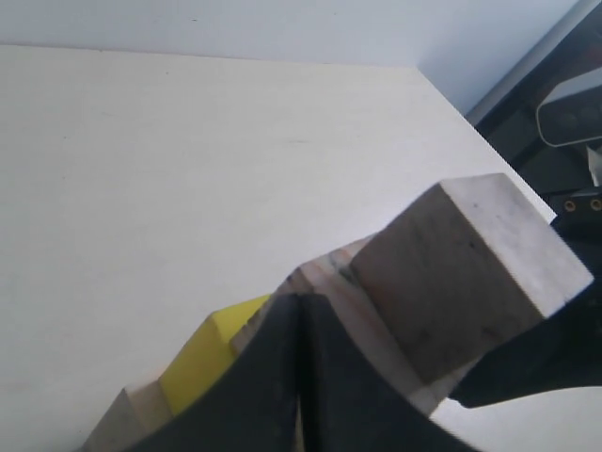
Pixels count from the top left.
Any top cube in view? yes
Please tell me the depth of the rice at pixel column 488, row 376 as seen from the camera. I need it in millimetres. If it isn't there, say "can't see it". can't see it
